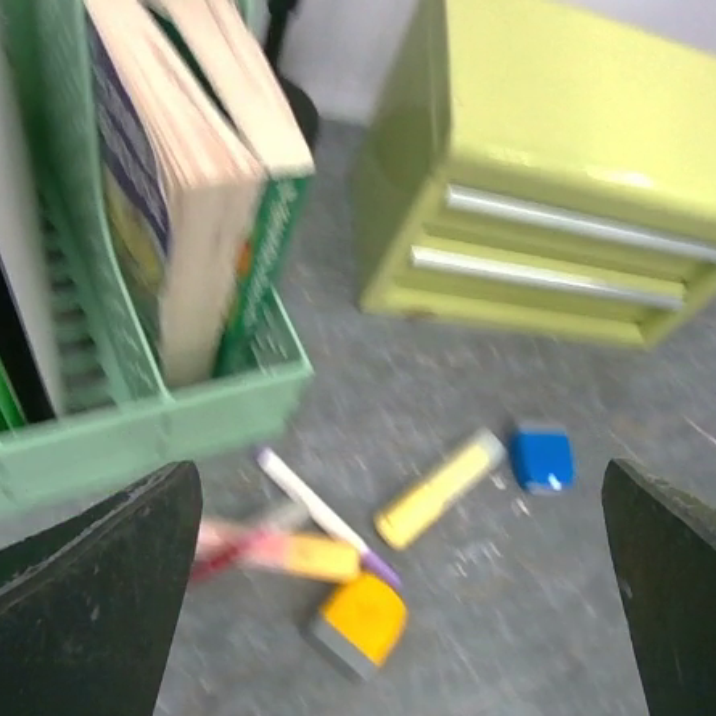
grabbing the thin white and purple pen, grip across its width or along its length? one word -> Width
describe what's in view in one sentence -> A gripper is over a grey surface with scattered pens or markers, a blue and an orange block-like item, a green holder with books, and a yellow-green drawer unit.
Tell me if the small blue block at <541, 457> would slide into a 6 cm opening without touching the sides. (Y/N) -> Y
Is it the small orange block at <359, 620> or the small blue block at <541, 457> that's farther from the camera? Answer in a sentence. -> As for the small orange block at <359, 620> and the small blue block at <541, 457>, the farther away is the small blue block.
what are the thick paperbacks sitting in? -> They are standing in a green plastic holder.
